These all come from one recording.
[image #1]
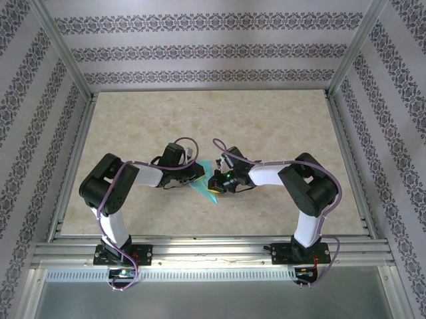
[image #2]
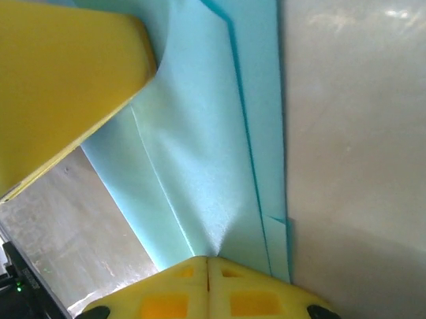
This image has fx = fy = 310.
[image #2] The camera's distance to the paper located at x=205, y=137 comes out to 0.073m.
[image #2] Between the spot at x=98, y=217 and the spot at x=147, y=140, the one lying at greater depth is the spot at x=98, y=217.
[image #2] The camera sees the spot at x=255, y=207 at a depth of 0.072m.
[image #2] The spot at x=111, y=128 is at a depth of 0.106m.
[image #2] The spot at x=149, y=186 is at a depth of 0.103m.
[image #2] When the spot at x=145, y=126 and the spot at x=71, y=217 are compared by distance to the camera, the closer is the spot at x=145, y=126.
